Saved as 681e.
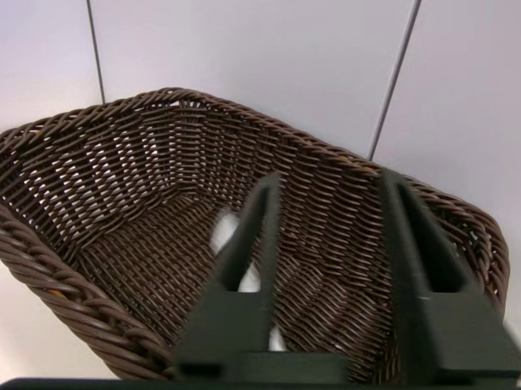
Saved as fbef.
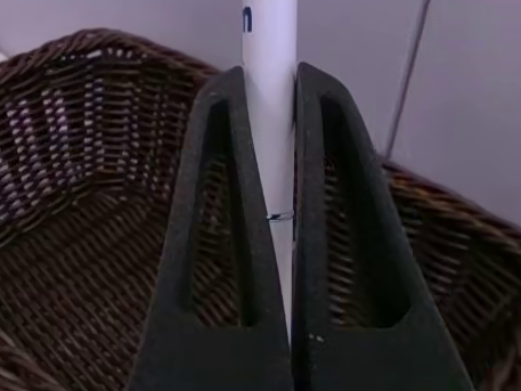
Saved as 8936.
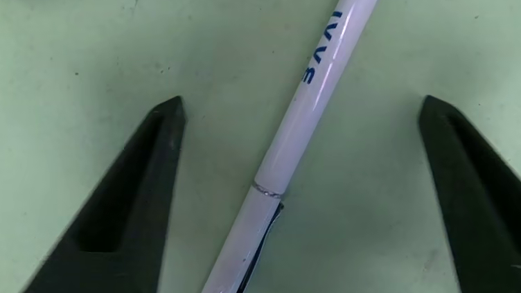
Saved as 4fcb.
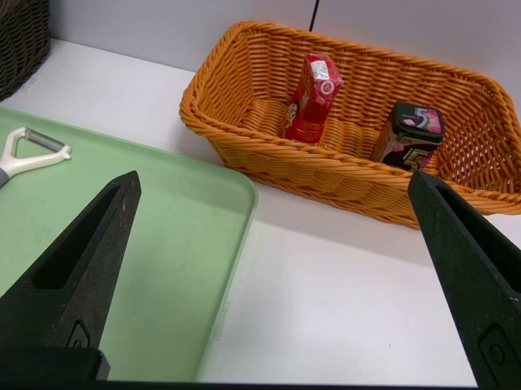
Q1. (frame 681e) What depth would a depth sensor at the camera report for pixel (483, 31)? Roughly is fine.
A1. ~18 cm.

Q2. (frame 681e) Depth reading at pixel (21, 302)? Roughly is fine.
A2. ~26 cm.

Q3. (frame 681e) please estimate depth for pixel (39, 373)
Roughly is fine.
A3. ~22 cm.

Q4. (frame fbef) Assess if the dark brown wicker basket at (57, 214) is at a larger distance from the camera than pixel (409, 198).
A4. Yes.

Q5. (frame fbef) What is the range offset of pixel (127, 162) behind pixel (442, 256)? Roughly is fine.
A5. ~13 cm.

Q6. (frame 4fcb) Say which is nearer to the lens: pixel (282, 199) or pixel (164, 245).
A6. Pixel (164, 245).

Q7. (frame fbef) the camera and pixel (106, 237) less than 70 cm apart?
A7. Yes.

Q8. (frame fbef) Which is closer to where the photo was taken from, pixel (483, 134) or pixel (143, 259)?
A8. Pixel (483, 134).

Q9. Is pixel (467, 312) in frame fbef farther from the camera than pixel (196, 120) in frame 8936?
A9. Yes.

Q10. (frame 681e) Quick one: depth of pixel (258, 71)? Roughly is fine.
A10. ~31 cm.

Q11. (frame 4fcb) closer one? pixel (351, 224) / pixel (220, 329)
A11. Pixel (220, 329).

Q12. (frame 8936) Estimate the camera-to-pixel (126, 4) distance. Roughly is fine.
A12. ~12 cm.

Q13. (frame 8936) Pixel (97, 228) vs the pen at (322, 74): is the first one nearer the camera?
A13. Yes.

